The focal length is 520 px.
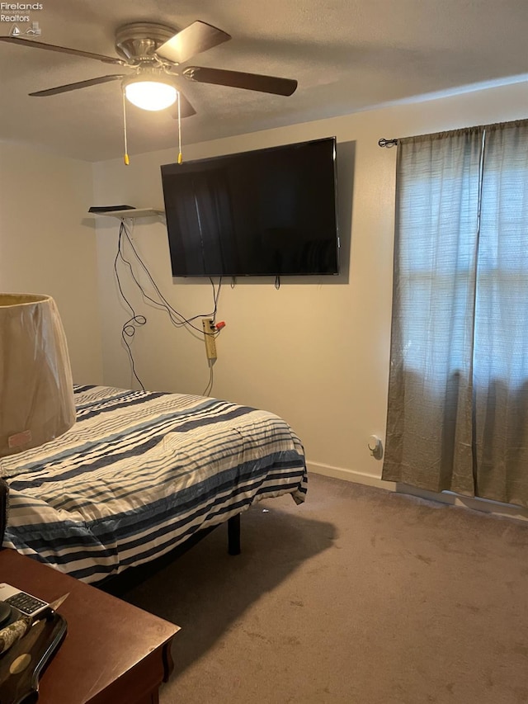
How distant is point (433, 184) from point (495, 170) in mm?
328

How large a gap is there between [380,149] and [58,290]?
2833 mm

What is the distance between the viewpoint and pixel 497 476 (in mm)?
2963

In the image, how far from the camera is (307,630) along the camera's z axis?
212 cm

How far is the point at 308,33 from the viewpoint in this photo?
2.14 m

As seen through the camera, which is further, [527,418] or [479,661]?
[527,418]

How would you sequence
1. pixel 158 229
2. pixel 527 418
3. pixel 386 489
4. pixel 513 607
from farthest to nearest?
pixel 158 229, pixel 386 489, pixel 527 418, pixel 513 607

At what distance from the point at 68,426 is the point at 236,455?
4.41 ft

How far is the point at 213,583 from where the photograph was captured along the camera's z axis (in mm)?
2424

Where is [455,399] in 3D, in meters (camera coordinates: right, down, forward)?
(1.12, 0.28, 3.05)

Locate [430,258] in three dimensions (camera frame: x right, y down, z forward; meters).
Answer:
(0.96, -0.54, 3.04)

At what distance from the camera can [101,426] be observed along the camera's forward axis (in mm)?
2508

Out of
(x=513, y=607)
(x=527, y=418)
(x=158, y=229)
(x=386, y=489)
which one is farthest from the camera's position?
(x=158, y=229)

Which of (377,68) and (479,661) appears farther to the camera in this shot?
(377,68)

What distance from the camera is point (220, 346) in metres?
4.12

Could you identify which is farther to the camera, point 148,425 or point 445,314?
point 445,314

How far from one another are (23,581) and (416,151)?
2.85 metres

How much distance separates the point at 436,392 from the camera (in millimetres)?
3066

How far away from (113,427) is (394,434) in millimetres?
1731

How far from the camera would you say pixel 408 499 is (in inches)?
129

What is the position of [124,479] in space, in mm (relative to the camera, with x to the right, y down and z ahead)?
(-517, 470, 1938)

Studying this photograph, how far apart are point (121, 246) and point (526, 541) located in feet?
12.2

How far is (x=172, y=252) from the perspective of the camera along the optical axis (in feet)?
13.4
